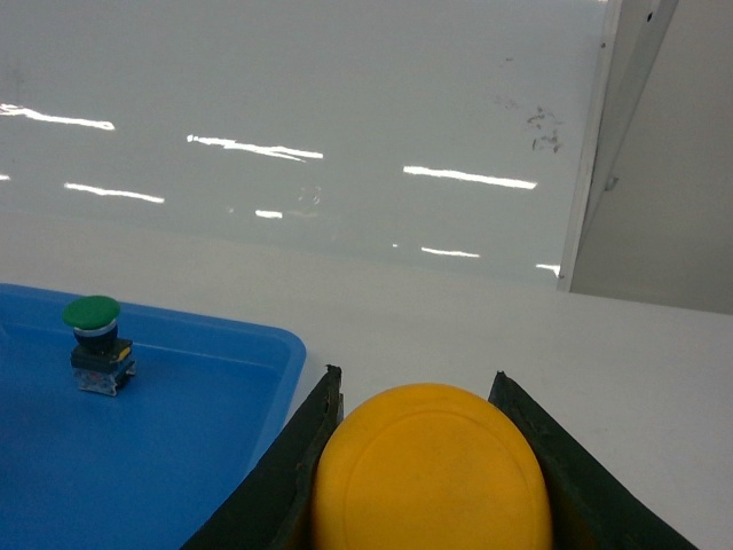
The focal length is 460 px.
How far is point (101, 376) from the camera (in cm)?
35.9
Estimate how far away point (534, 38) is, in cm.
60.9
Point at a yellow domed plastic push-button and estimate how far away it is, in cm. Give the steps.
Position in the image: (426, 469)
Endpoints: (318, 466), (538, 466)
Size in the image = 538 - 318 = 220 px
Real size ≈ 3.5 cm
Depth = focal length × real size / size in the image = 460 × 3.5 / 220 = 7.3 cm
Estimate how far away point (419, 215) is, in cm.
63.4
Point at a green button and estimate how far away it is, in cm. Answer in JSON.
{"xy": [93, 312], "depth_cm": 34.3}
